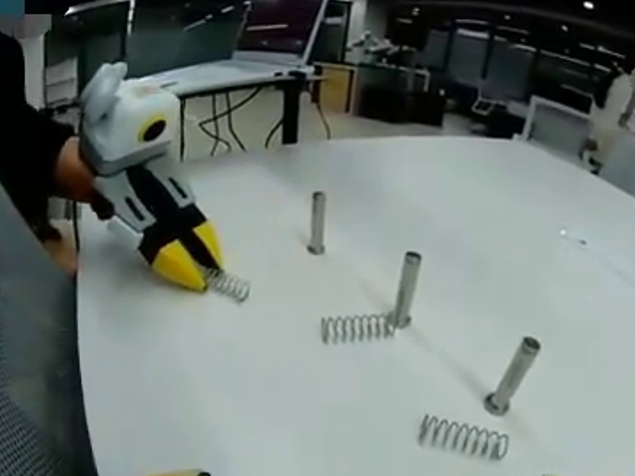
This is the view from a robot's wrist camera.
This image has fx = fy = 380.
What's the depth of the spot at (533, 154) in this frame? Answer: About 91.7 centimetres
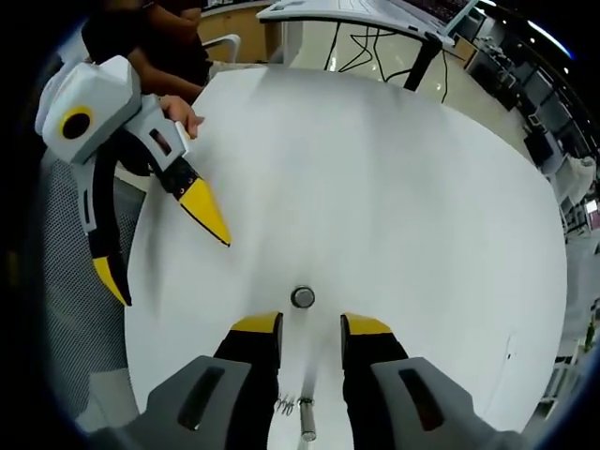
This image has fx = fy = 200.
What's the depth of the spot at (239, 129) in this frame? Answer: About 22.7 centimetres
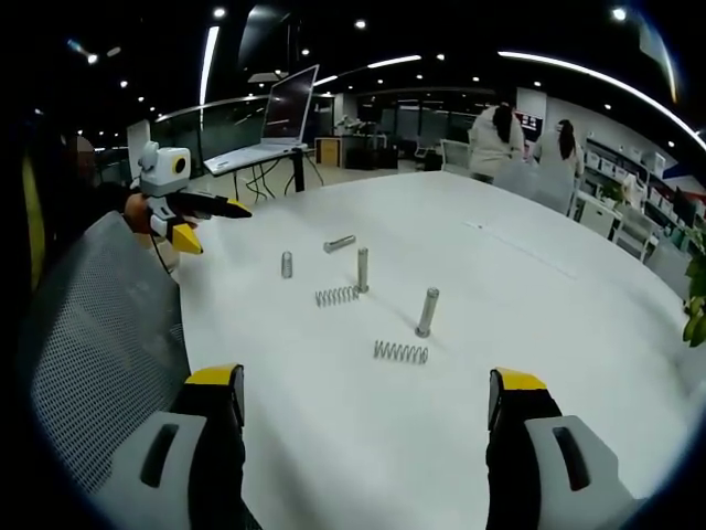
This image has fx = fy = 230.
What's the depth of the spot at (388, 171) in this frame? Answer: About 472.8 centimetres
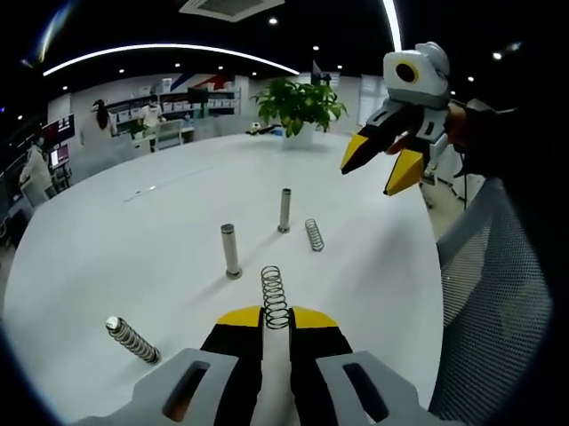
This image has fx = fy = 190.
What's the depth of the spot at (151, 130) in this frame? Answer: About 242.1 centimetres
